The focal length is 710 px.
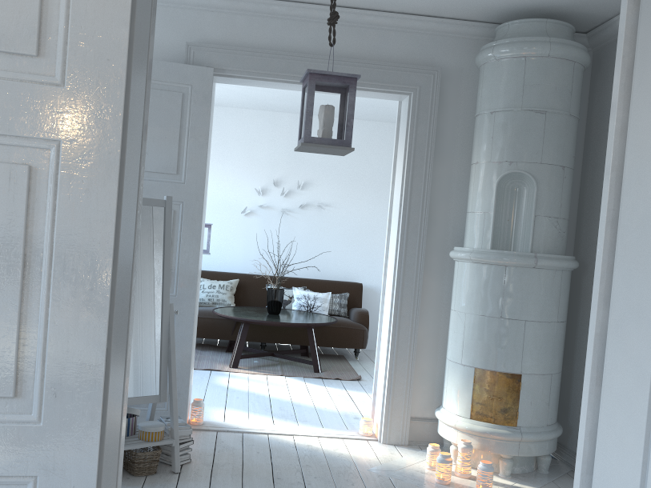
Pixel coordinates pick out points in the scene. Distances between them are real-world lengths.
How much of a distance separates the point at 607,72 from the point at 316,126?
255 centimetres

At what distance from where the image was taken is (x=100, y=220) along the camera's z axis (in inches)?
59.2

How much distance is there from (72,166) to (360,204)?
7.33 meters

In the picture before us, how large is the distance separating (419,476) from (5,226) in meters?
3.22

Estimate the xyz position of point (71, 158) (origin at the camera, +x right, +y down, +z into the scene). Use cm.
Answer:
(-54, -18, 149)

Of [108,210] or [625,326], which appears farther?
[625,326]

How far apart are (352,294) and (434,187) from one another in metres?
3.85

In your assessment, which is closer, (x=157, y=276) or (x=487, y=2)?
(x=157, y=276)

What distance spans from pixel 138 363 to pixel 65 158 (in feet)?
8.12

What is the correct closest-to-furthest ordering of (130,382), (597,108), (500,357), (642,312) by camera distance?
(642,312) < (130,382) < (500,357) < (597,108)

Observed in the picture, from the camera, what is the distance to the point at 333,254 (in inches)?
343

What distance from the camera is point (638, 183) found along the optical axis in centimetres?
188

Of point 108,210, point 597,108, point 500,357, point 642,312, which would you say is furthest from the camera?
point 597,108

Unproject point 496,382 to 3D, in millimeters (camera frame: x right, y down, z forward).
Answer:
(1008, 818, 4223)

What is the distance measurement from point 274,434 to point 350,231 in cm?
434

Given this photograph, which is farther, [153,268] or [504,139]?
[504,139]

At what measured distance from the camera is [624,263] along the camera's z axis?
1903mm

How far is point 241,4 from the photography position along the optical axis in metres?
4.52

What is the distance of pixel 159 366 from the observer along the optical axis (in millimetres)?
3853

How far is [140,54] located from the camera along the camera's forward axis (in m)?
1.69

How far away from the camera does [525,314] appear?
4.20m

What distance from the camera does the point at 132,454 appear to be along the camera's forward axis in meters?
3.65

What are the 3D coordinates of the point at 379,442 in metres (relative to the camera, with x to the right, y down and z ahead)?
(0.36, 1.33, 4.72)
